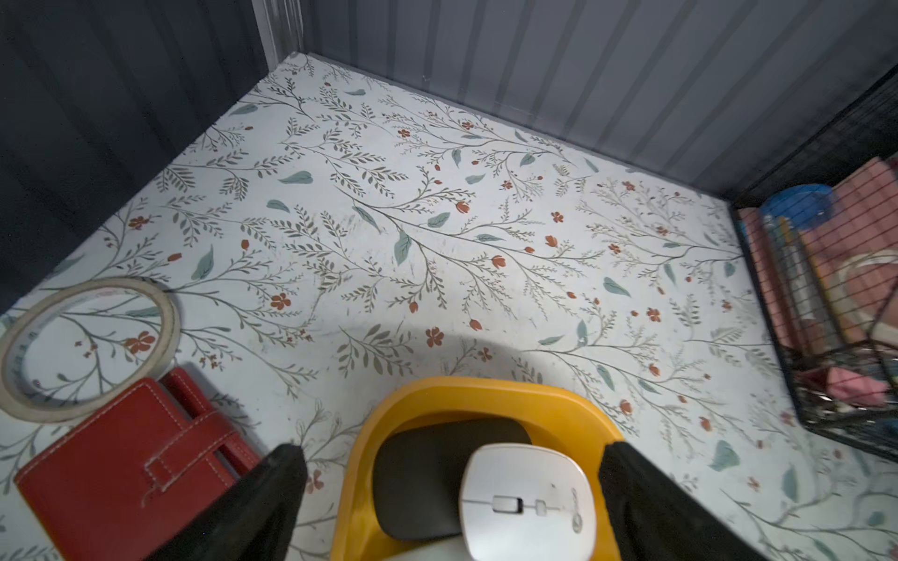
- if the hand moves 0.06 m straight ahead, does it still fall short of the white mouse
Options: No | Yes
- No
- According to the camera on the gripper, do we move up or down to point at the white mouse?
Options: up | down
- down
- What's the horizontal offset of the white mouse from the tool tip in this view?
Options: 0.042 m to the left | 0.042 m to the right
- 0.042 m to the right
